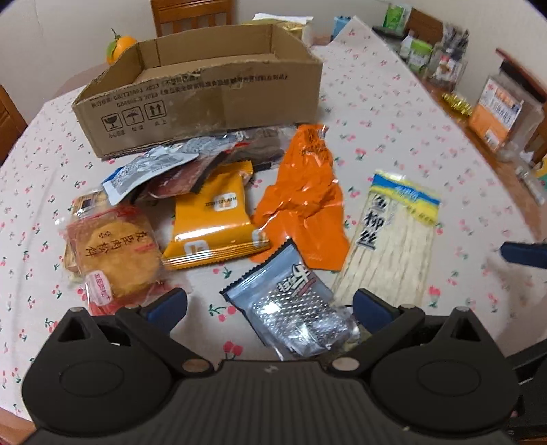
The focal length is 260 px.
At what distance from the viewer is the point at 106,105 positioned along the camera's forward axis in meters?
0.182

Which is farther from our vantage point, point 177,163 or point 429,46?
point 429,46

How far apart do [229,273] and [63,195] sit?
0.708 feet

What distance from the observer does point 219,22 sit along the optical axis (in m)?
0.884

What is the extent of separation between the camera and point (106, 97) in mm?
175

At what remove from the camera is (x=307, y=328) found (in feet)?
0.440

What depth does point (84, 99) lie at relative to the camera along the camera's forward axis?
187mm

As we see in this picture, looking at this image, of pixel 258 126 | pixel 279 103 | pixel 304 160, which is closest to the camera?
pixel 304 160

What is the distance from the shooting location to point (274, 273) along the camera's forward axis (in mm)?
154

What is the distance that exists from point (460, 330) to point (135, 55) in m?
0.506

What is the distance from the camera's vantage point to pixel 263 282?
152mm

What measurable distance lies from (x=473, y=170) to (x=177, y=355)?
0.355 m

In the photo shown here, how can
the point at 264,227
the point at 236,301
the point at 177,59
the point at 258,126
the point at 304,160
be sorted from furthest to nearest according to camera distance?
1. the point at 177,59
2. the point at 258,126
3. the point at 304,160
4. the point at 264,227
5. the point at 236,301

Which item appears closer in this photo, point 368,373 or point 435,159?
point 368,373

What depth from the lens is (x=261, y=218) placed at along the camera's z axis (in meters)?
0.180

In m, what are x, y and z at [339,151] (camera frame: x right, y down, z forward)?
(0.069, -0.079, 0.241)

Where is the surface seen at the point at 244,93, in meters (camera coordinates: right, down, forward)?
(-0.025, -0.128, 0.214)

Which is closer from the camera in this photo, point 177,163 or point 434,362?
point 434,362

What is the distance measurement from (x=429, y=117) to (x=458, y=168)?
0.110 meters

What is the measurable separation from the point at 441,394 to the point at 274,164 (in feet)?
0.691

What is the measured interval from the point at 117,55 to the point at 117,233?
19.11 inches

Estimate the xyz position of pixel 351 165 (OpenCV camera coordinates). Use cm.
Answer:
(7.7, -6.2, 23.1)

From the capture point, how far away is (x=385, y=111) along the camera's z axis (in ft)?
0.961
